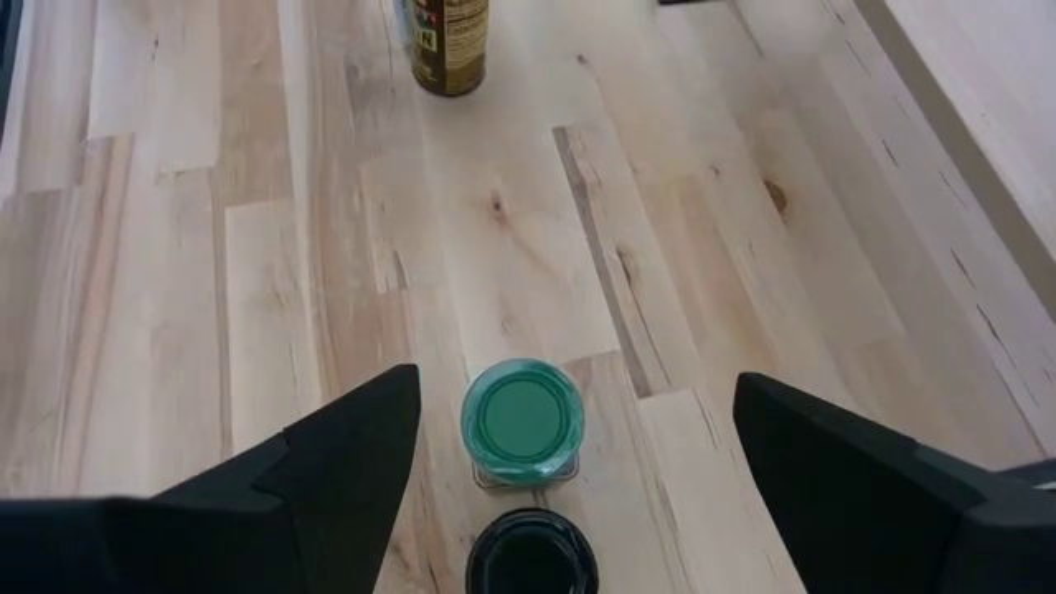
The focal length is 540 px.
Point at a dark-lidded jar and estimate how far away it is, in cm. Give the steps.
Position in the image: (532, 558)
Endpoints: (471, 551), (591, 551)
Apparent size = 591 - 471 = 120 px
Real size ≈ 4.1 cm
Distance = focal length · real size / apparent size = 540 · 4.1 / 120 = 18.4 cm
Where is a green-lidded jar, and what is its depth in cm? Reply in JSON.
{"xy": [522, 416], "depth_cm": 19.3}
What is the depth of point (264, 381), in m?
0.301
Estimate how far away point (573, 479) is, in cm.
28.7
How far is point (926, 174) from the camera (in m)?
0.373
